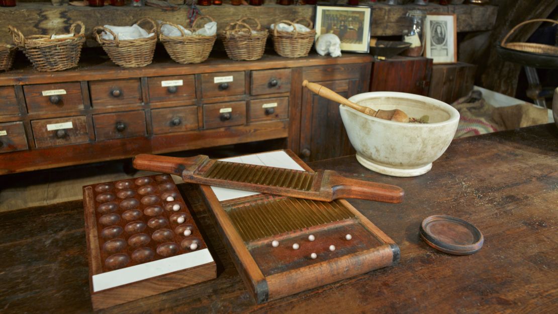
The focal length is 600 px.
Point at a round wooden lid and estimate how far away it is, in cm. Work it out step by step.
Position in the image: (451, 234)
Endpoints: (420, 226), (482, 243)
Size in pixels = √((482 − 420)² + (243 − 226)²) = 64 px
Real size ≈ 9.5 cm
Depth = focal length × real size ÷ size in pixels = 600 × 9.5 ÷ 64 = 89.1 cm
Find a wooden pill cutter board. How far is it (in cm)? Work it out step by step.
Position in the image: (290, 229)
Endpoints: (210, 211), (394, 262)
Size in pixels = √((394 − 210)² + (262 − 211)²) = 191 px
Real size ≈ 26.5 cm
Depth = focal length × real size ÷ size in pixels = 600 × 26.5 ÷ 191 = 83.2 cm
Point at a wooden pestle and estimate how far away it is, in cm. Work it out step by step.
Position in the image: (354, 105)
Endpoints: (302, 84), (408, 121)
Size in pixels = √((408 − 302)² + (121 − 84)²) = 112 px
Real size ≈ 20.0 cm
Depth = focal length × real size ÷ size in pixels = 600 × 20.0 ÷ 112 = 107.1 cm
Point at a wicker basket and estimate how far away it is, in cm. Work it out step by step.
Position in the image: (51, 49)
Endpoints: (15, 44), (81, 50)
Size in pixels = √((81 − 15)² + (50 − 44)²) = 66 px
Real size ≈ 15.8 cm
Depth = focal length × real size ÷ size in pixels = 600 × 15.8 ÷ 66 = 143.6 cm
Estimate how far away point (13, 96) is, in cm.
144.9
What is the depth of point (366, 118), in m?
1.032
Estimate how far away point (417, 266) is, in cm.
83.7
